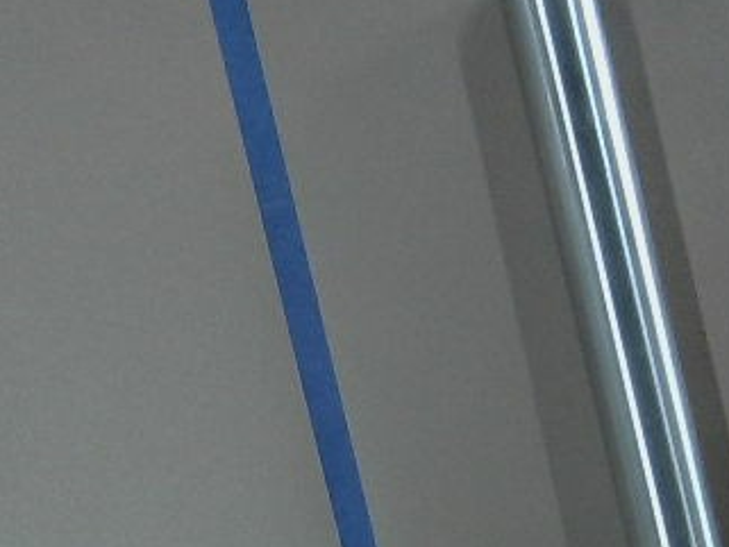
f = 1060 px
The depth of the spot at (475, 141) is 29.2 centimetres.
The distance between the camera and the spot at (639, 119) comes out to 29.3 centimetres.
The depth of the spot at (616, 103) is 27.6 centimetres.
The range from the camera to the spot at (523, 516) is 29.8 centimetres.
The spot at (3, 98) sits 29.0 centimetres from the camera.
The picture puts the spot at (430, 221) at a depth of 29.3 centimetres.
